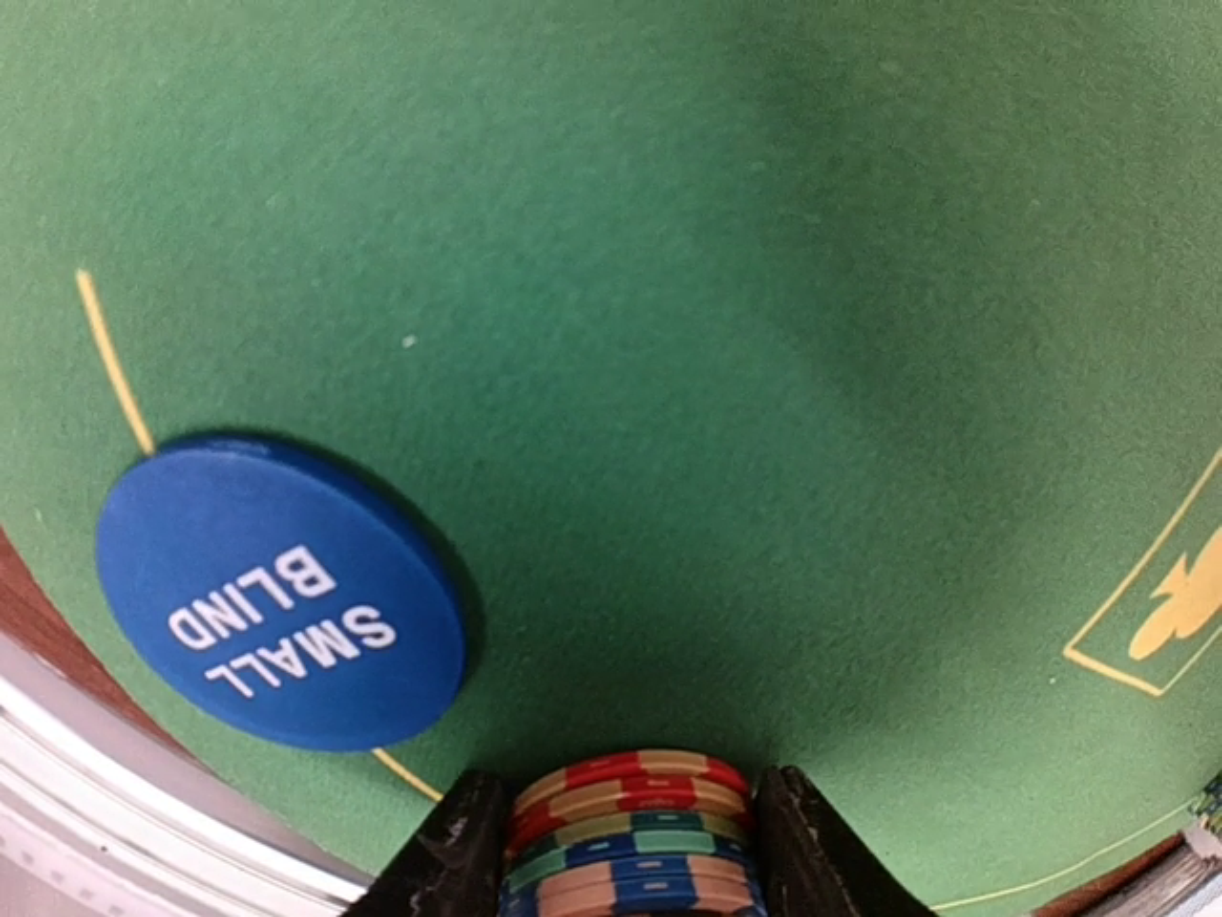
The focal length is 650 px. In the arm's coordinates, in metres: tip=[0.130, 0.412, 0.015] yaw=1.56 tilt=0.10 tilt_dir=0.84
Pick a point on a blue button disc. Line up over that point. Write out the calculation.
Blue button disc: at (291, 602)
Where the gripper would land: (629, 796)
Offset right in the picture ≈ -0.038 m
Offset up in the picture ≈ 0.047 m
Picture right, in the arm's axes = (cos(yaw), sin(yaw)) = (cos(1.56), sin(1.56)) = (0.011, 1.000)
Picture up, in the arm's axes = (-sin(yaw), cos(yaw)) = (-1.000, 0.011)
Move = offset right × picture right + offset up × picture up = -0.038 × (0.011, 1.000) + 0.047 × (-1.000, 0.011) = (-0.047, -0.037) m
New position = tip + move = (0.130, 0.412) + (-0.047, -0.037) = (0.083, 0.375) m
Length of the move = √((-0.047)² + (-0.037)²) = 0.060 m
Lined up before the move (within 0.02 m)? 0.060 ≥ 0.02, so no
